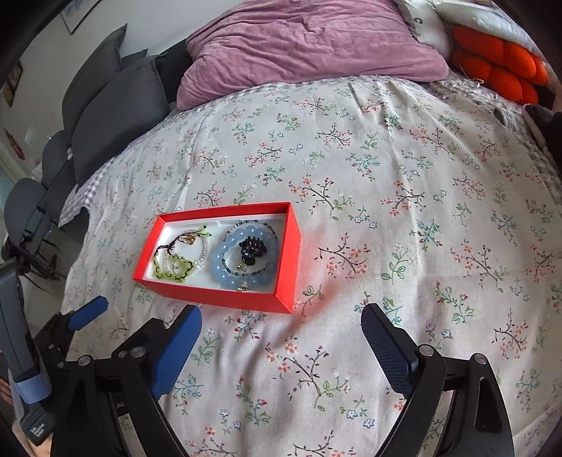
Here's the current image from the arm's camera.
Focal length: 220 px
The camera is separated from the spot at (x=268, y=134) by 0.329 meters.
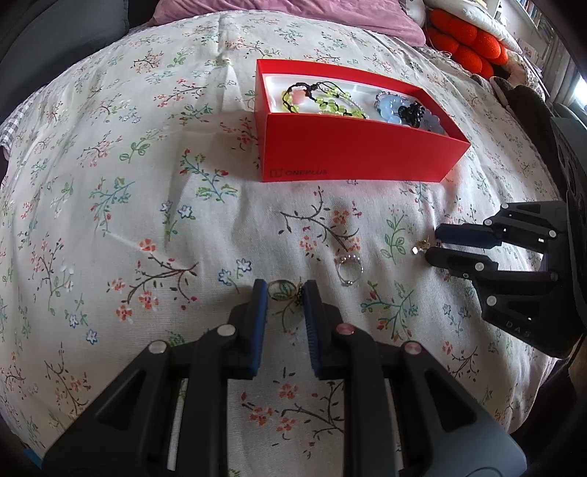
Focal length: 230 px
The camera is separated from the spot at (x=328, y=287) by 0.126 meters.
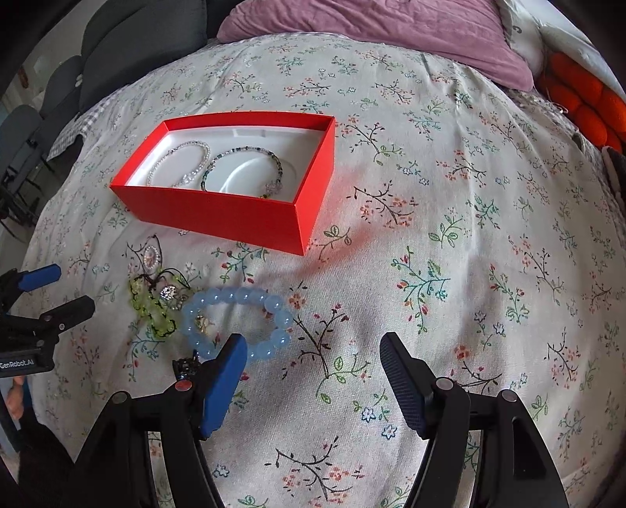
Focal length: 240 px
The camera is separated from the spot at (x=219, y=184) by 0.157 meters.
